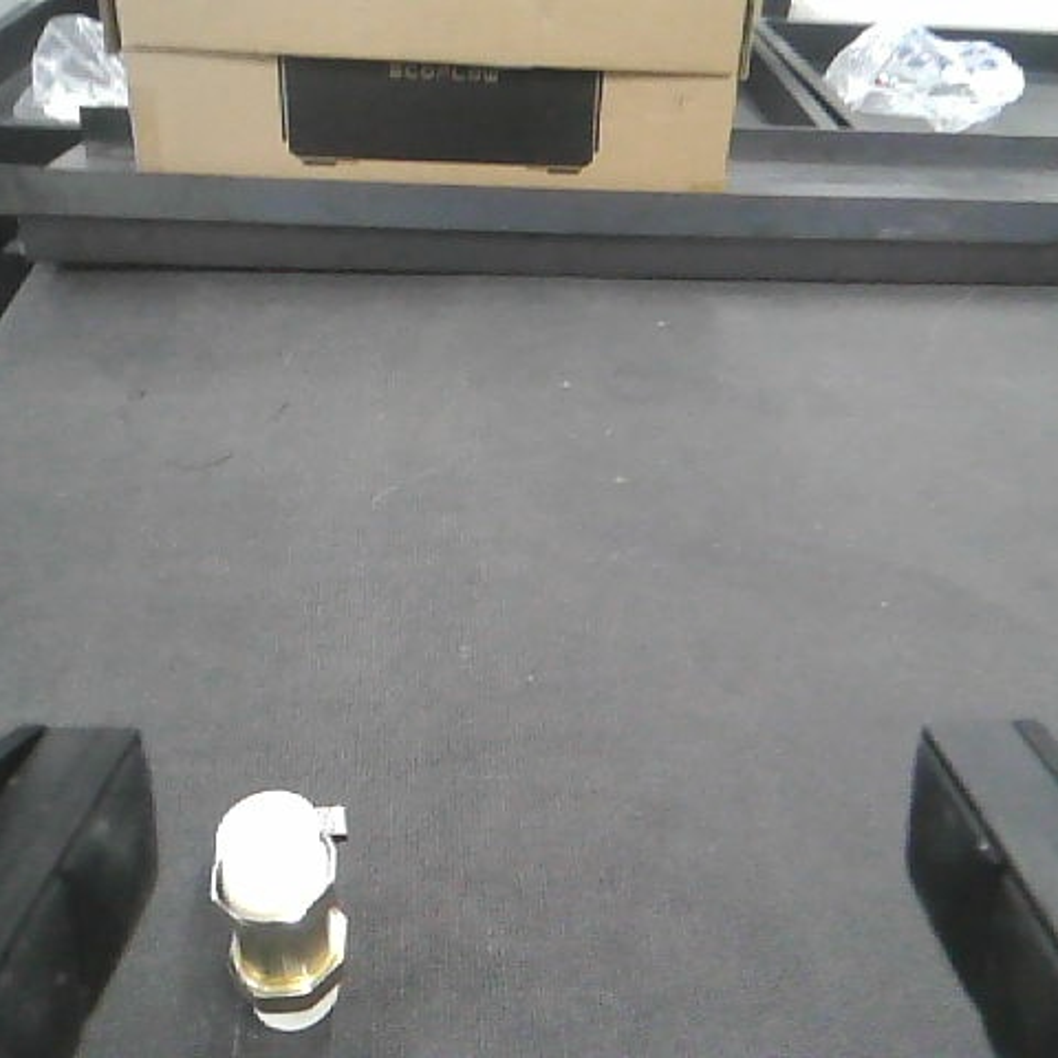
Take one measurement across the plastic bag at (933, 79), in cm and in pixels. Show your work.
True size ≈ 26.6 cm
Edges: (838, 57), (1014, 98)
Apparent size = √((1014 - 838)² + (98 - 57)²) = 181 px
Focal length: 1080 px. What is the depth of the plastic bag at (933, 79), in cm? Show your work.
Depth = focal length × true size / apparent size = 1080 × 26.6 / 181 = 158.7 cm
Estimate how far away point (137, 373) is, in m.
0.758
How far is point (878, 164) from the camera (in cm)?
114.2
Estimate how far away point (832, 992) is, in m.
0.420
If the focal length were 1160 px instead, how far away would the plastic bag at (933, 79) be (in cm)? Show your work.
Depth = focal length × true size / apparent size = 1160 × 26.6 / 181 = 170.5 cm
